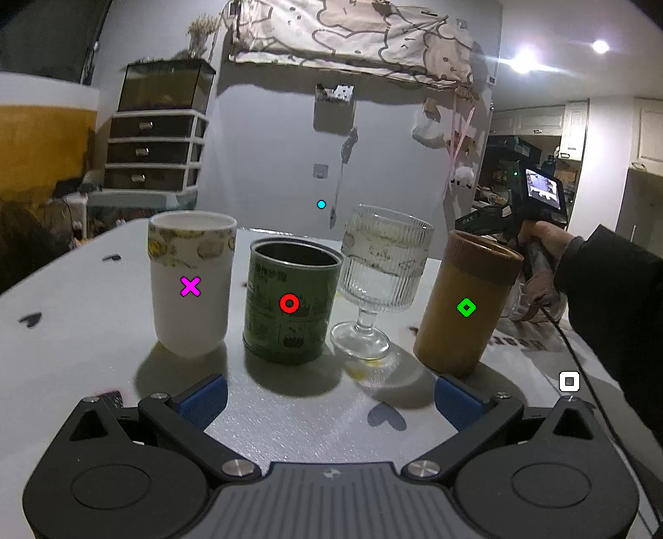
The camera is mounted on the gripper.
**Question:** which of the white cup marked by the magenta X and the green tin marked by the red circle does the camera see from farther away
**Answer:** green tin

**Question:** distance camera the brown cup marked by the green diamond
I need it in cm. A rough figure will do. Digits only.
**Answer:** 25

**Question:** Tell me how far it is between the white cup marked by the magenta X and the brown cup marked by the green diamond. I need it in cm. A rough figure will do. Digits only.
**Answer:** 21

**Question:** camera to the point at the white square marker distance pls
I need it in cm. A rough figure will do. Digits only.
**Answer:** 28

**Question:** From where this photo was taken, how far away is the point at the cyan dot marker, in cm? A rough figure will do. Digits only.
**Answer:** 123

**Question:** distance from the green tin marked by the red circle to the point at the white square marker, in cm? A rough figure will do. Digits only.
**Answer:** 34

